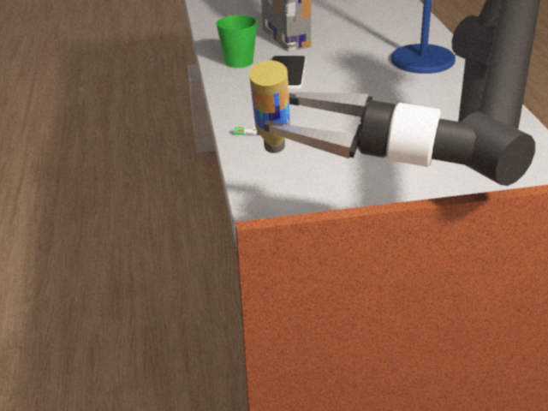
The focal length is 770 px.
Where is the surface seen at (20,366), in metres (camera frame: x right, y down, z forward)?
(-0.724, 0.458, 2.174)

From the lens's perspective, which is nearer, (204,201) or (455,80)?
(455,80)

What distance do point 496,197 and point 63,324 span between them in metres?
1.641

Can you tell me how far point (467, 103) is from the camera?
125.6 centimetres

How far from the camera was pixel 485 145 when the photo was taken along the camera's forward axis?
0.929 m

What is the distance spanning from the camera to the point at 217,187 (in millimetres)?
2937

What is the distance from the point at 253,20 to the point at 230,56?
0.304ft

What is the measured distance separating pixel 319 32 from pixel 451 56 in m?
0.331

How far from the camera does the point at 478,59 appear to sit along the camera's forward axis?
1196 millimetres

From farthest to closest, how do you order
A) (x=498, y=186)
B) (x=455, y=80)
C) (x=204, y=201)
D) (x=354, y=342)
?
1. (x=204, y=201)
2. (x=455, y=80)
3. (x=498, y=186)
4. (x=354, y=342)

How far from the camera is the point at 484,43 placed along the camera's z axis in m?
1.176

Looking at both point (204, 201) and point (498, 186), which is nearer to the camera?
point (498, 186)

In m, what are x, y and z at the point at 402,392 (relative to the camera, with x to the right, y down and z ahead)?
(0.196, 0.287, 1.187)

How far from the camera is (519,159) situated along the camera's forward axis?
938mm

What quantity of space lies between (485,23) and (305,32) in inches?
23.39

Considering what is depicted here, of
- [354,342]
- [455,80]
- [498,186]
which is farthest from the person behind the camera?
[455,80]

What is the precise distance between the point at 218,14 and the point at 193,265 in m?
0.914

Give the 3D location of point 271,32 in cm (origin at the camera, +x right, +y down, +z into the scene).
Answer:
(-0.7, -40.2, 179.2)

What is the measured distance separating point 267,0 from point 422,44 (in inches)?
14.87

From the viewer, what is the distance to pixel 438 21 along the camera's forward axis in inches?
72.60

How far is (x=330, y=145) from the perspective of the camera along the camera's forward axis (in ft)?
3.204

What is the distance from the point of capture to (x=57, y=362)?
7.158ft
